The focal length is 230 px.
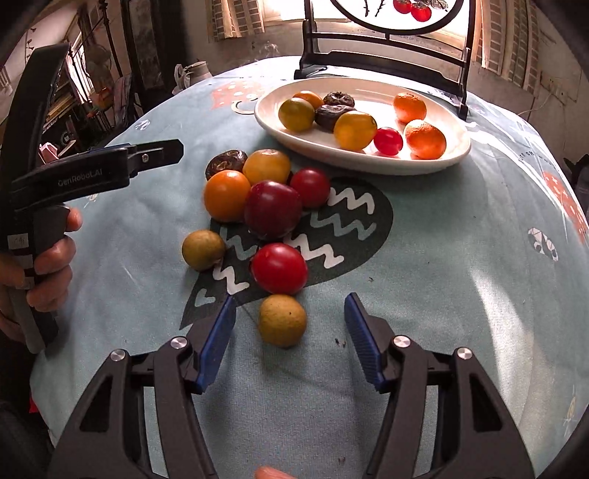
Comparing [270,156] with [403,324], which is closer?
[403,324]

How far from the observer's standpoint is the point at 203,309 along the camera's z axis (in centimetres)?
12.9

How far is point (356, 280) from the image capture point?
134 mm

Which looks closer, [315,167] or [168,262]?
[168,262]

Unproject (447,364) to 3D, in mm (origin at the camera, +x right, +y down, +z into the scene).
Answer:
(60, 48, 63)

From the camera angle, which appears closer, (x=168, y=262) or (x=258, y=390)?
(x=258, y=390)

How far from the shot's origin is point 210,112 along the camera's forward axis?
0.975 ft

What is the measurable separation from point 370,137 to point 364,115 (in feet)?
0.067

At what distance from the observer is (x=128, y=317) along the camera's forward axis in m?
0.126

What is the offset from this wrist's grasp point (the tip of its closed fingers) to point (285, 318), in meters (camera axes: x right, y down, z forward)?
(-0.004, 0.000, -0.026)

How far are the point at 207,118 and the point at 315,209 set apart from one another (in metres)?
0.244

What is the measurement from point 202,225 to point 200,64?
3.314ft

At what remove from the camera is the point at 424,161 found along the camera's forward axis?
0.141 metres

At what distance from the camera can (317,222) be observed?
6.43 inches

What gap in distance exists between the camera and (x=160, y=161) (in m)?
0.124

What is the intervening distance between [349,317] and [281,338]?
0.036 m

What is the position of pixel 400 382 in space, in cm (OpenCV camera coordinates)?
(3.4, 4.5, 5.5)

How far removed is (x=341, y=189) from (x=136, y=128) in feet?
1.299

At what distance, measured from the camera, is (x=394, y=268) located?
0.134m

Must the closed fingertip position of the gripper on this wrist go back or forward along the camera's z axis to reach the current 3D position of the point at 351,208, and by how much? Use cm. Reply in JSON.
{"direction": "forward", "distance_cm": 3.5}

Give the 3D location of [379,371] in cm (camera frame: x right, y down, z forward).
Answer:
(3.1, 4.6, 6.5)

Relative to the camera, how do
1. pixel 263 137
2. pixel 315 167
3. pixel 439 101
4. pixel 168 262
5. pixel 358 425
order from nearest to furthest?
pixel 358 425 → pixel 168 262 → pixel 315 167 → pixel 263 137 → pixel 439 101

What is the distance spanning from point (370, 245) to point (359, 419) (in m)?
0.109

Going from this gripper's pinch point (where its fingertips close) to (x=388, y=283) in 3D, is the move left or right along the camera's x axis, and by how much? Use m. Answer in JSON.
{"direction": "right", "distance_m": 0.058}

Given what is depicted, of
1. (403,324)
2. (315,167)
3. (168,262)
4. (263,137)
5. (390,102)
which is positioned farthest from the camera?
(390,102)

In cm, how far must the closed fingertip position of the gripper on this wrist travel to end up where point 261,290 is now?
2.2

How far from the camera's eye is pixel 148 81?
111.0 cm
